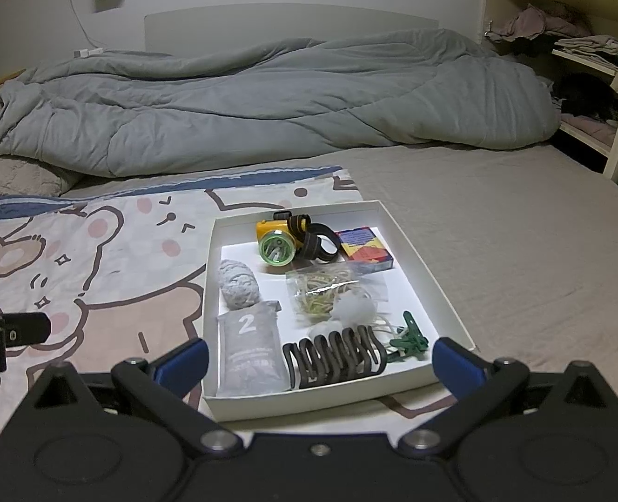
Euclidean the rumpled grey duvet at (246, 103)–the green clip at (409, 337) (cm): 68.9
Euclidean the colourful card box at (365, 249)–the white shallow box at (414, 257) (cm): 8.1
Euclidean the spot at pixel (605, 139)–the yellow headlamp at (277, 241) (cm): 114.3
Euclidean the spot at pixel (335, 424)–the spot at pixel (375, 412) (cm): 4.2
Euclidean the spot at pixel (331, 75)–the spot at pixel (353, 463) (cm): 98.4
Euclidean the spot at pixel (314, 346)–the spot at pixel (426, 349) (cm): 12.6
the colourful card box at (365, 249) or the green clip at (409, 337) nearer camera: green clip
the yellow headlamp at (277, 241)/the spot at pixel (353, 463) closer to camera: spot at pixel (353, 463)
